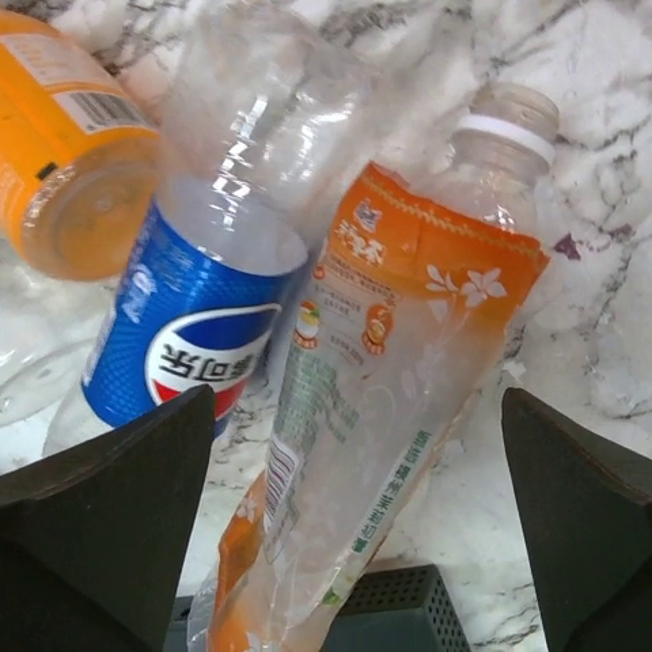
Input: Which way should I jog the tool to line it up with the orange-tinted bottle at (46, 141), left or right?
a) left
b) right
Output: a
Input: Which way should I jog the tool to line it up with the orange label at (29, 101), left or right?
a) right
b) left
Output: b
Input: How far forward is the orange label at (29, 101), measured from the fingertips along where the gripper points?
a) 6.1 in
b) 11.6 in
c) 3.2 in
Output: c
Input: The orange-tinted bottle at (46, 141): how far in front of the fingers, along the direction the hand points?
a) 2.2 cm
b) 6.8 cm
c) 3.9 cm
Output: b
